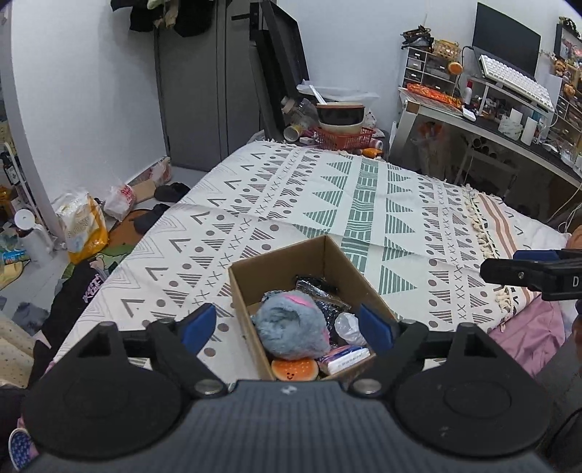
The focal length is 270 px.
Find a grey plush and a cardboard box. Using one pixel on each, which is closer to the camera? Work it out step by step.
Grey plush: at (291, 330), depth ≈ 30.4 cm
Cardboard box: at (318, 257), depth ≈ 41.7 cm
Compare the depths: 30.4 < 41.7
Answer: grey plush
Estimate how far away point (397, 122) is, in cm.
108.3
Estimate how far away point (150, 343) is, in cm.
8.2
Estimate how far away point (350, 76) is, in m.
1.035
